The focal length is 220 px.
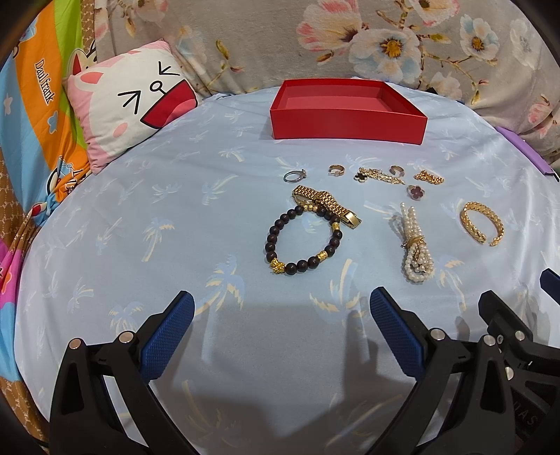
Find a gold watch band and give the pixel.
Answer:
(327, 205)

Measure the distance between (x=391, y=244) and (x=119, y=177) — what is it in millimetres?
426

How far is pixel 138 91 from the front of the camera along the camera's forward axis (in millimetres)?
365

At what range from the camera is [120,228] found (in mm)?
205

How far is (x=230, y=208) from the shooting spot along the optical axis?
8.05 inches

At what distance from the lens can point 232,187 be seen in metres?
0.230

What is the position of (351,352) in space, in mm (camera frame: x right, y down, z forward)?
(42, 74, 106)

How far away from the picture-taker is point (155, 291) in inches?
5.78

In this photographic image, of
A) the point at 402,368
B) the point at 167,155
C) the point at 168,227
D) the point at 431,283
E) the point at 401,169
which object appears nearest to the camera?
the point at 402,368

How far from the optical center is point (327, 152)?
26.7 centimetres

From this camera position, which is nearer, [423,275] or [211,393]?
[211,393]

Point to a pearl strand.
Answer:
[417,245]

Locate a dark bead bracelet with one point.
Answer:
(302, 242)

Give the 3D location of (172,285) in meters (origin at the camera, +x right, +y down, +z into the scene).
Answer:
(-0.085, 0.046, 0.150)

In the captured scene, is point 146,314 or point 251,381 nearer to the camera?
point 251,381

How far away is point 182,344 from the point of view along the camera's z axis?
117 millimetres

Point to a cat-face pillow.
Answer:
(130, 102)

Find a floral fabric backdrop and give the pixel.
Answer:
[385, 42]

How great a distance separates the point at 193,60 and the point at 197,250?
2.130 feet

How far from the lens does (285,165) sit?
0.251m

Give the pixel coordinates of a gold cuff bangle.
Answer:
(483,222)

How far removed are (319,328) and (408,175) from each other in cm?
20.3

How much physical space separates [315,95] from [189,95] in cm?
34.4
